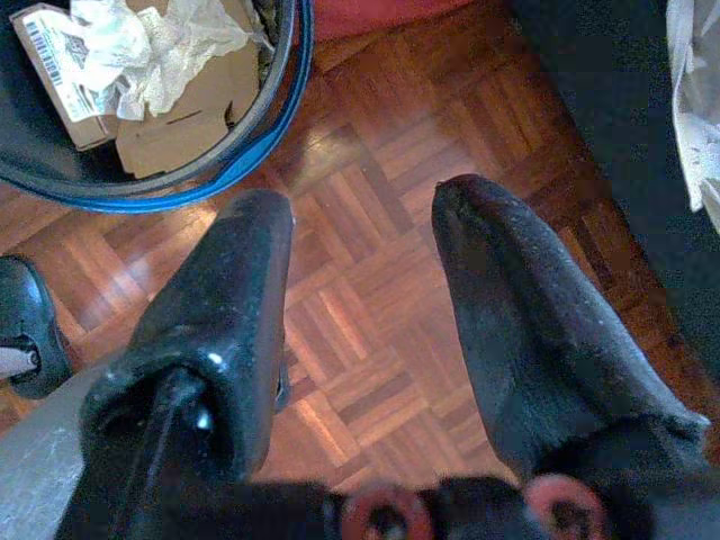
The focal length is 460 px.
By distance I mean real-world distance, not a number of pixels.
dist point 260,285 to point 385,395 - 64.1 cm
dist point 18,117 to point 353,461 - 59.0 cm
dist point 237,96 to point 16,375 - 49.2 cm
